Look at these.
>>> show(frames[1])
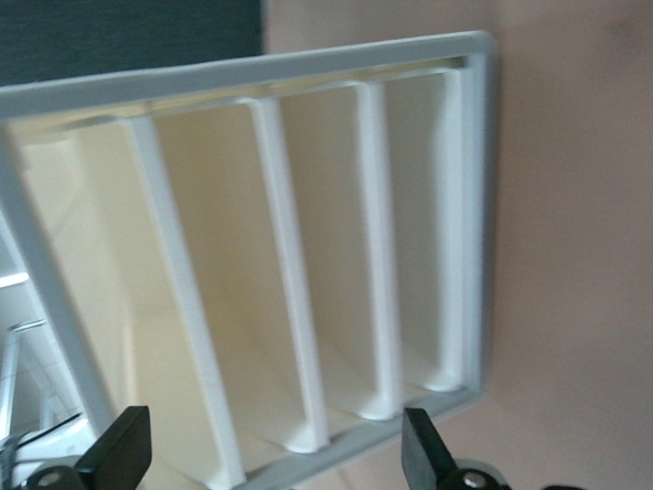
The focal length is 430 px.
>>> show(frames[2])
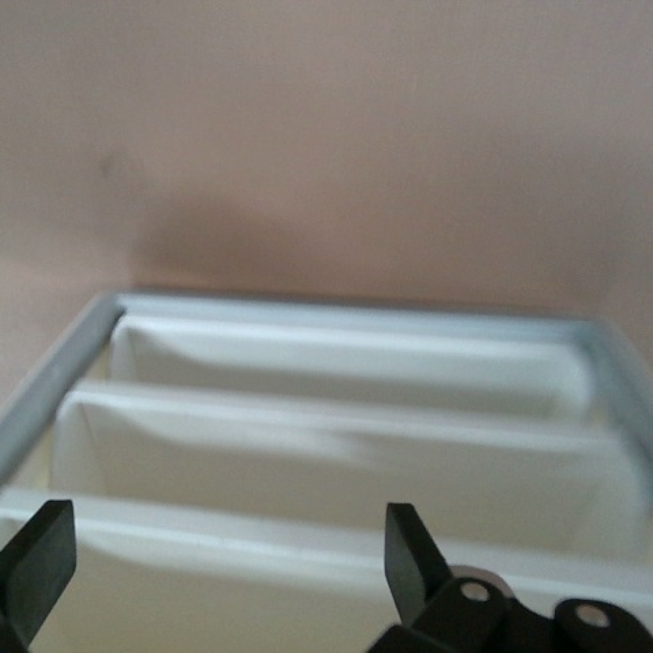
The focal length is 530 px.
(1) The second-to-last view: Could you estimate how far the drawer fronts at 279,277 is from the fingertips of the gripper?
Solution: about 12.4cm
